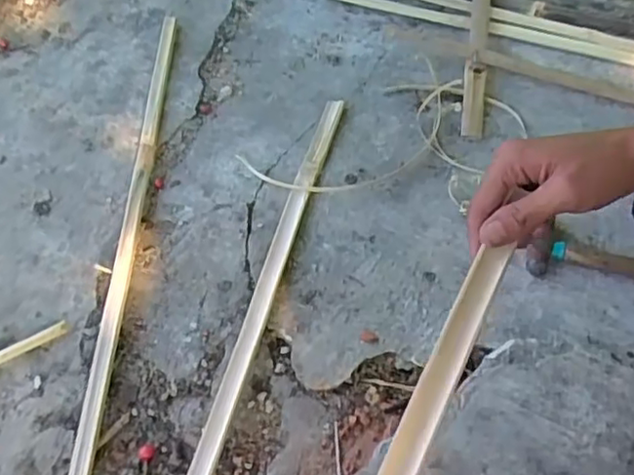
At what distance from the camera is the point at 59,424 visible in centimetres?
69.1

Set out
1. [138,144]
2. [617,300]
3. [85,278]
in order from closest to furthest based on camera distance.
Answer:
1. [617,300]
2. [85,278]
3. [138,144]

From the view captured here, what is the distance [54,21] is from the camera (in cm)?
101.8

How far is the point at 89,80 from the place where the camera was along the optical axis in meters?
0.933

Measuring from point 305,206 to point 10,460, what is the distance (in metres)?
0.399

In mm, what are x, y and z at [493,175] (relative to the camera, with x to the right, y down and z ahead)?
(122, -43, 429)

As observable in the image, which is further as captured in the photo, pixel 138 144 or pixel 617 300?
pixel 138 144

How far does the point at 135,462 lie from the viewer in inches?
25.95

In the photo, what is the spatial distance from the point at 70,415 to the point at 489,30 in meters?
0.731

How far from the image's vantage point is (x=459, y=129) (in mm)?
814

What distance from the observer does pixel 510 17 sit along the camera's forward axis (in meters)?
0.902

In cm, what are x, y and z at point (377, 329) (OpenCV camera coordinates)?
(6.6, 9.6, 68.4)

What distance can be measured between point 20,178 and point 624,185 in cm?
74.3

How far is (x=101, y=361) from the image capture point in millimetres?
722

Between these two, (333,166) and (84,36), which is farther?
(84,36)

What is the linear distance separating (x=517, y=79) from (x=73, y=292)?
2.042 ft

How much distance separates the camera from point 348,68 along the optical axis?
0.911 m

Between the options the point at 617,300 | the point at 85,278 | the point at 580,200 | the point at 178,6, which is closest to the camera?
the point at 580,200

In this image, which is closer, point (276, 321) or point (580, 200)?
point (580, 200)

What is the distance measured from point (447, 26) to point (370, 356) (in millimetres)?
518

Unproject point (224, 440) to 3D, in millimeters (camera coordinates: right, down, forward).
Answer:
(-88, 196, 649)

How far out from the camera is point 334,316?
0.697 meters

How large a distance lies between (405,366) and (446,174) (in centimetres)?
24.2
